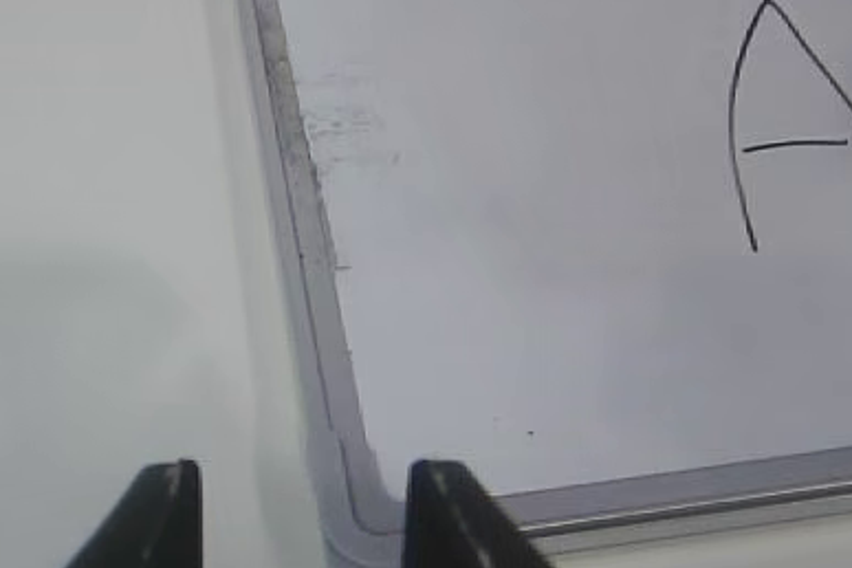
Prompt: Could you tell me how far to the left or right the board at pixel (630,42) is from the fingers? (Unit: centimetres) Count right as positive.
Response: 13.7

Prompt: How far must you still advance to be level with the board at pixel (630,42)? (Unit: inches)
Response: 13.5

